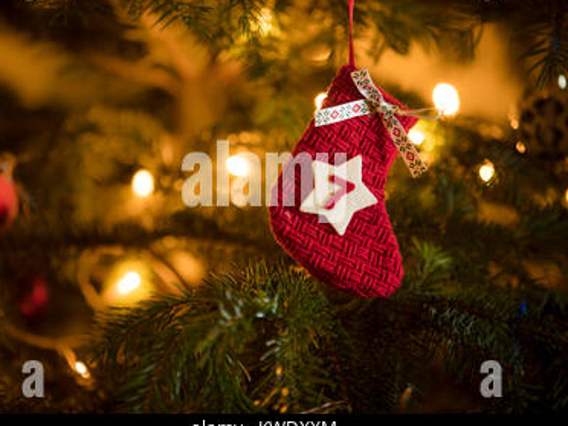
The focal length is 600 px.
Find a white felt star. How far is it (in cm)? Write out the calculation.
Position in the image: (338, 193)
Edges: (324, 220), (358, 154)
Size in the image = sqrt((358 - 324)**2 + (220 - 154)**2) = 74 px
Actual size ~ 3.6 cm
Distance from the camera = focal length * actual size / size in the image = 600 * 3.6 / 74 = 29.2 cm
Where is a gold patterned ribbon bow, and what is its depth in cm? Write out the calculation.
Position in the image: (390, 121)
Edges: (358, 71), (422, 173)
Size in the image = sqrt((422 - 358)**2 + (173 - 71)**2) = 120 px
Actual size ~ 6.1 cm
Distance from the camera = focal length * actual size / size in the image = 600 * 6.1 / 120 = 30.5 cm
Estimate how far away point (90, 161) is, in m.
0.533
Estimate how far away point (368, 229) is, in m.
0.301
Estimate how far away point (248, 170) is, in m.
0.445
